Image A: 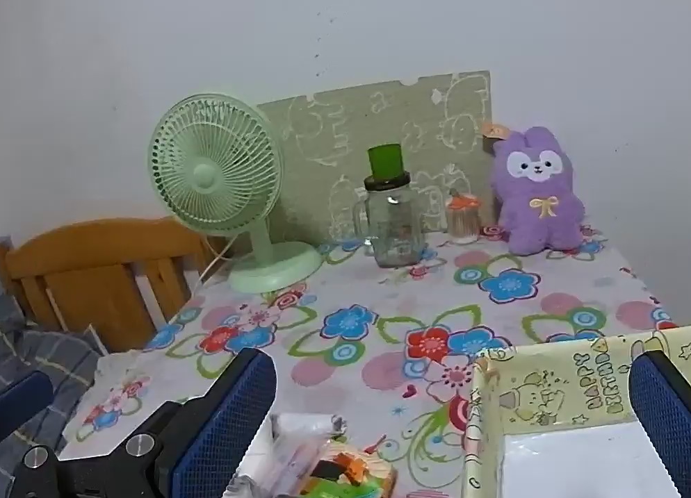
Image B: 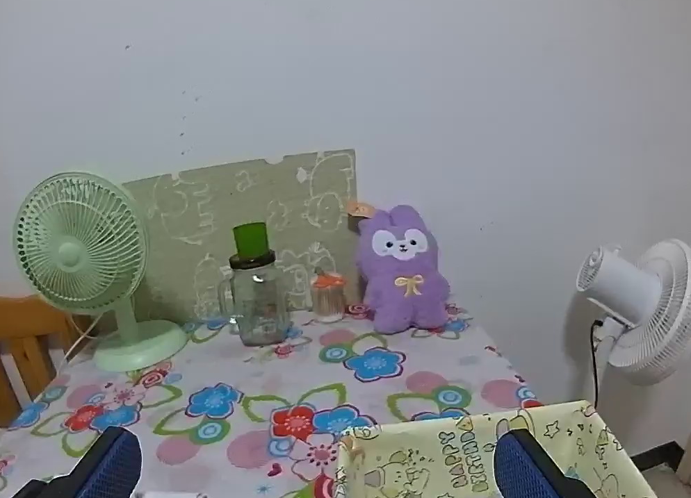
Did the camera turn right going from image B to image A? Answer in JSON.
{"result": "no"}
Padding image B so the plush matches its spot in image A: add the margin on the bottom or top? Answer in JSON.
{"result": "bottom"}
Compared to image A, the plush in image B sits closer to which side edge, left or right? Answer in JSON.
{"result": "left"}
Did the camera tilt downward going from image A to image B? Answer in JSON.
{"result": "no"}
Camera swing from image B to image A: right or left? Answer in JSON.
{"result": "left"}
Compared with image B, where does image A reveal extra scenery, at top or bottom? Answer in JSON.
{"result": "bottom"}
